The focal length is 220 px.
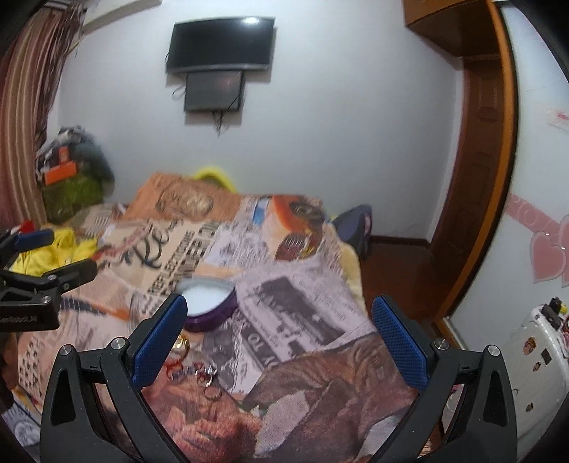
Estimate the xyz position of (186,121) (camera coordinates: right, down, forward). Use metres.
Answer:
(-0.646, -0.811, 1.327)

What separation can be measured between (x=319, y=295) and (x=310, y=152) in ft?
4.343

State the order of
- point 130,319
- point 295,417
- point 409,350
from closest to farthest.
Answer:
point 409,350, point 295,417, point 130,319

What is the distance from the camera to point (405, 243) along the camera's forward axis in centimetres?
189.7

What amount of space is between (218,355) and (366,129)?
65.90 inches

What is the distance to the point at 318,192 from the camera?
5.369ft

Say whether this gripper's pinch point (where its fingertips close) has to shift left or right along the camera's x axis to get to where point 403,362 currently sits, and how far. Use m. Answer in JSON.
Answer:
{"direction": "right", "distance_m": 0.055}

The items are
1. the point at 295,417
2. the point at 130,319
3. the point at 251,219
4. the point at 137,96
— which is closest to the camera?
the point at 295,417

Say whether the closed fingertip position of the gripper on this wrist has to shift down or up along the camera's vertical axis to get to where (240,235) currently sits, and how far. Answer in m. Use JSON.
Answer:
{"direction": "up", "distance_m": 0.036}

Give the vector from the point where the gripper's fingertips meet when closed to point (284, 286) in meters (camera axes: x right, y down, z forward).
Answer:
(0.012, 0.056, 0.261)

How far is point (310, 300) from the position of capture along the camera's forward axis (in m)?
0.360

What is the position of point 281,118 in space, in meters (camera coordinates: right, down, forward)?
(0.029, -0.809, 1.364)

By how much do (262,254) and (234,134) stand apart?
1.191 meters

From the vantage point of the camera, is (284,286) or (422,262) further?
(422,262)

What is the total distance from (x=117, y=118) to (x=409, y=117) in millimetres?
2342

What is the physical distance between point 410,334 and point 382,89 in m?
1.798

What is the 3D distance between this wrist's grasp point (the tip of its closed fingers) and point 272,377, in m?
0.156

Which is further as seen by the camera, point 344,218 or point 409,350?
point 344,218

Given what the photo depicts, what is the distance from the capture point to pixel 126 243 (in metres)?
0.461

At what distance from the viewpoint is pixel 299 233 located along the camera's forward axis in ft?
2.449

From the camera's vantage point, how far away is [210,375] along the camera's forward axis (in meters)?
0.216

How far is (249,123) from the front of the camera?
1371mm

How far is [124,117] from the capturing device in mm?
1230

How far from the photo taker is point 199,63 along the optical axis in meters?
1.070

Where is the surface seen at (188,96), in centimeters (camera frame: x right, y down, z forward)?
(-59.7, -93.7, 117.8)

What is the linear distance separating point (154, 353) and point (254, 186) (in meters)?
1.575

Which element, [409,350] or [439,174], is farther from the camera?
[439,174]
